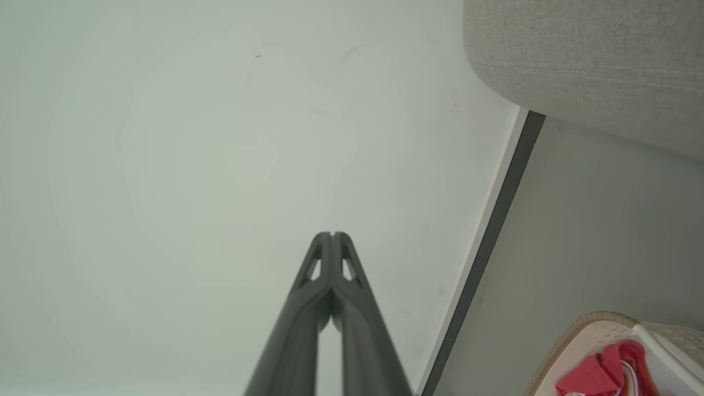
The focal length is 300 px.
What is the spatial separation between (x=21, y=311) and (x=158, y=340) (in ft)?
1.18

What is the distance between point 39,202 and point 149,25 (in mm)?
459

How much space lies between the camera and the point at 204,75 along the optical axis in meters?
0.56

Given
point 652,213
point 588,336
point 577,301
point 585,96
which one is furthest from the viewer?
point 577,301

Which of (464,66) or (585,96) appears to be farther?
(464,66)

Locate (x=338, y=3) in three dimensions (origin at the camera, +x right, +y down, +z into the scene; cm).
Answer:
(-2.5, -33.6, 54.0)

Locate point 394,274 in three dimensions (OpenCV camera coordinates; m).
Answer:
(0.107, 0.200, 0.778)

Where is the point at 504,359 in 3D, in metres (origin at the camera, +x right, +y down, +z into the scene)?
(0.368, 0.390, 0.706)

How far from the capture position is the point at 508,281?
0.73 meters

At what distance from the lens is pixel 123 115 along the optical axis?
56.0cm

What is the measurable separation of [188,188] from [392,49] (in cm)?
49.9

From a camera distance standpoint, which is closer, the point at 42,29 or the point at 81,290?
the point at 42,29

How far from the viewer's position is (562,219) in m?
0.60

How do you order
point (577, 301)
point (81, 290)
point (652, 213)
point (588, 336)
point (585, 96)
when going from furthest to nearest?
point (81, 290) → point (577, 301) → point (652, 213) → point (588, 336) → point (585, 96)

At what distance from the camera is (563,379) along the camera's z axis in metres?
0.40

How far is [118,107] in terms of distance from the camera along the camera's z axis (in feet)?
1.81

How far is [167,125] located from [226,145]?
117 millimetres

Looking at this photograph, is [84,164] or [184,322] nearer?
[84,164]

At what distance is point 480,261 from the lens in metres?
0.79

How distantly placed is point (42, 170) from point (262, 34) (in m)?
0.54

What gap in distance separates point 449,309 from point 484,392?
22.6cm

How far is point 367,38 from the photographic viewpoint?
566 mm

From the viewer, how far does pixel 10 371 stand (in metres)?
0.75
